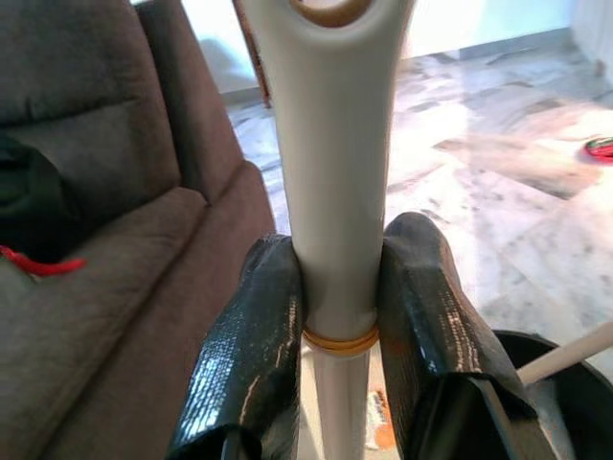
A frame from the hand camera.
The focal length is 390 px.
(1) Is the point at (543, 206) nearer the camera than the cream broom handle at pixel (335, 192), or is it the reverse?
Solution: the cream broom handle at pixel (335, 192)
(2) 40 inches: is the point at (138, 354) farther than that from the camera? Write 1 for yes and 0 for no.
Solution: 0
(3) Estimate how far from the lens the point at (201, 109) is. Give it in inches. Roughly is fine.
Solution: 30 inches
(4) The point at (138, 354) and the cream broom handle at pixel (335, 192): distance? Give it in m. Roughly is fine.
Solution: 0.56 metres
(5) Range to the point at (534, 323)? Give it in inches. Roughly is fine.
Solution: 34 inches
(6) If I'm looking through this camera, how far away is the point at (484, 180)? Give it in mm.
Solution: 1297 millimetres
